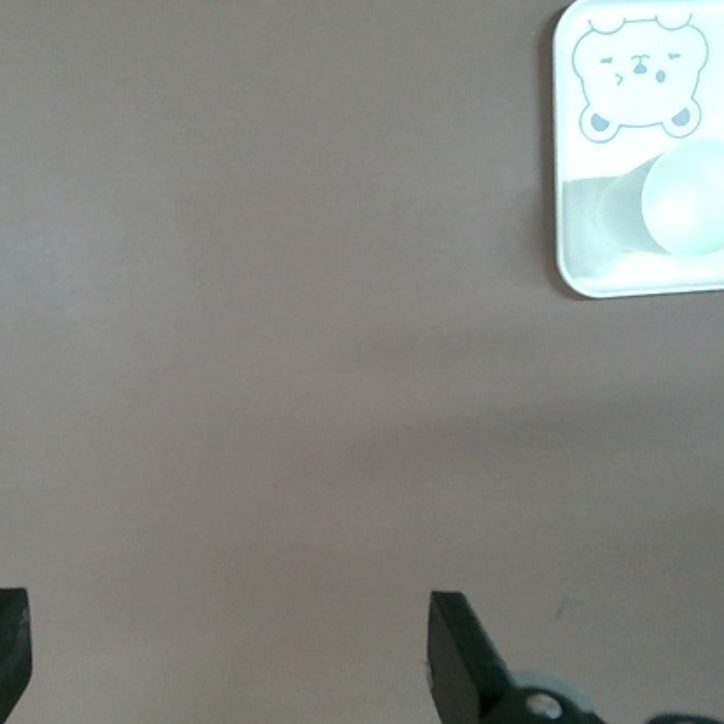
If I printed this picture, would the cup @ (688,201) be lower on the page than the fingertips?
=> No.
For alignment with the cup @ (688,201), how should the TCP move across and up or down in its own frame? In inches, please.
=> 11.2 inches to the right; 5.9 inches up.
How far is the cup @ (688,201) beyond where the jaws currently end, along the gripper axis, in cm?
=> 29.5 centimeters.
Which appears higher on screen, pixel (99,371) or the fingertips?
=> Pixel (99,371).
